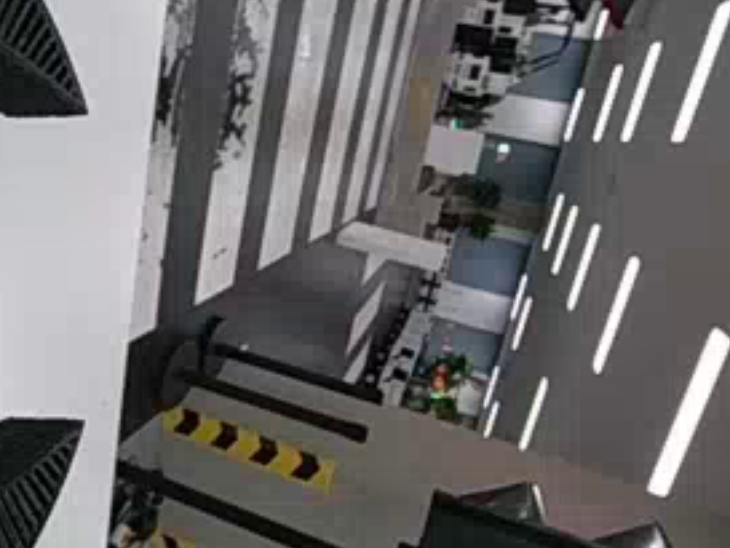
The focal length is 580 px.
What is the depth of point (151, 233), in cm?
209.4
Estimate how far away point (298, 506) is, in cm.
227.3
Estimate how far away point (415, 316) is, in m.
13.060
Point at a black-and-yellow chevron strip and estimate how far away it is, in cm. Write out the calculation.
Pixel: (239, 442)
Edges: (164, 414), (332, 478)
Size in pixels = sqrt((332 - 164)^2 + (478 - 414)^2) = 180 px
True size: about 78.7 cm
Depth = focal length * true size / size in pixels = 580 * 78.7 / 180 = 253.6 cm
